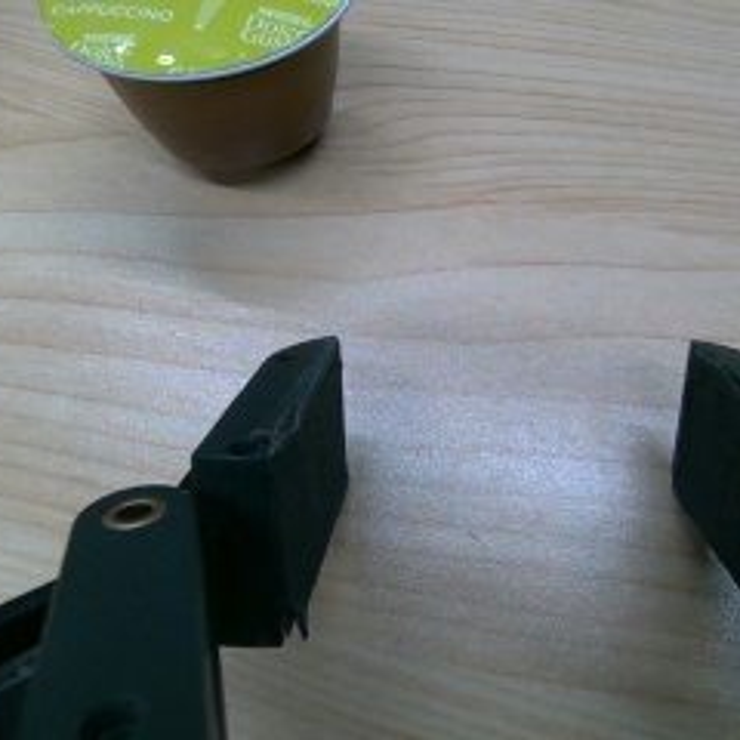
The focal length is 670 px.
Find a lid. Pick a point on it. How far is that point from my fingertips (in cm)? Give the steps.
Where the fingertips would meet: at (511, 408), depth ≈ 11.2 cm
Lid: at (158, 38), depth ≈ 10.5 cm
Ahead = object depth - fingertip depth = 10.5 - 11.2 = -0.7 cm
Right of the fingertips ≈ -5.6 cm
Down from the fingertips ≈ -5.9 cm
Total distance = √(ahead² + right² + down²) = √((-0.7)² + (-5.6)² + (-5.9)²) = 8.2 cm
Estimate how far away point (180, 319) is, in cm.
12.2
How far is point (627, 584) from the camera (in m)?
0.10
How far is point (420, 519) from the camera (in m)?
0.10
